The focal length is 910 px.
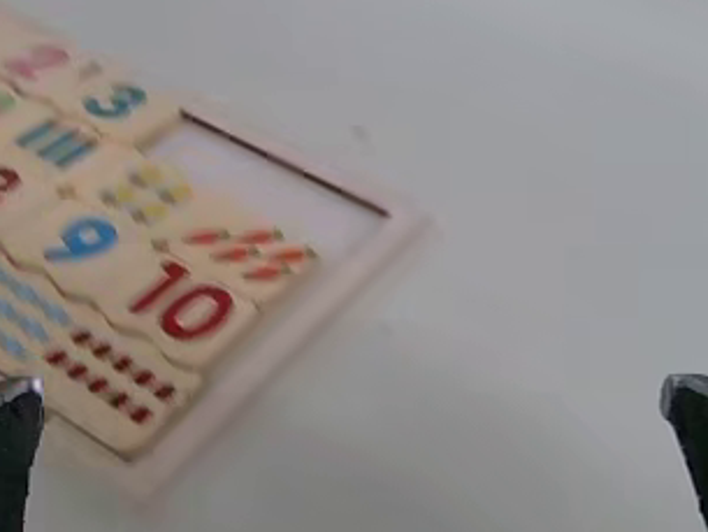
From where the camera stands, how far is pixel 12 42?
30.9 cm

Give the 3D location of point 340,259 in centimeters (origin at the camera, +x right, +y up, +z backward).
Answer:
(-0.4, 0.2, -25.6)

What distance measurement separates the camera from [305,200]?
0.893ft

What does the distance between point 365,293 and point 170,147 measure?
0.268 ft

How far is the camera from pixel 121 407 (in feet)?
0.677

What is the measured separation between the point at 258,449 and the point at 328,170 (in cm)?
10.7

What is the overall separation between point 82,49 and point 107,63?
14mm

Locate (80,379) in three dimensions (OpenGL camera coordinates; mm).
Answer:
(-66, -27, -210)

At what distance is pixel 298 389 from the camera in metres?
0.221

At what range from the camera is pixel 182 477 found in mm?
198

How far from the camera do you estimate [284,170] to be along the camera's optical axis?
11.08 inches

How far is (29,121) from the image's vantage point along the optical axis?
27.8cm

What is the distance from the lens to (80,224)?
24.8cm

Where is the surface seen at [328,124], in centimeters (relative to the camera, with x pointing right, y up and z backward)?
(-0.9, 4.6, -30.3)

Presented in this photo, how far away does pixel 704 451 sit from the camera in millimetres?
97

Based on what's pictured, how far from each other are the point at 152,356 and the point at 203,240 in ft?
0.145
